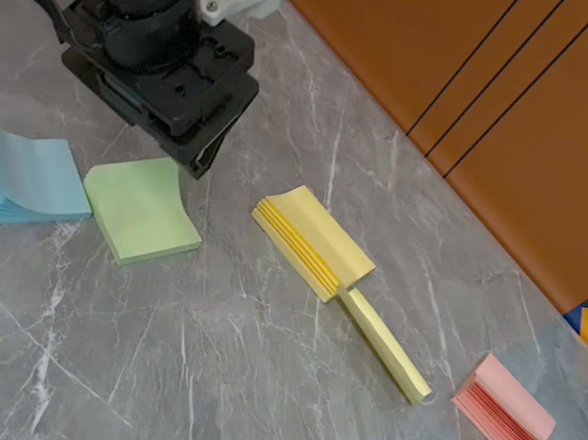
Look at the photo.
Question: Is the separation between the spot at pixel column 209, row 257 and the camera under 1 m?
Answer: yes

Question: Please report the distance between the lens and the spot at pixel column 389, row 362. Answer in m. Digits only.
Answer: 0.481

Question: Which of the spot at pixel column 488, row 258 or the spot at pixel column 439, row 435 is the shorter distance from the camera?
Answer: spot at pixel column 439, row 435

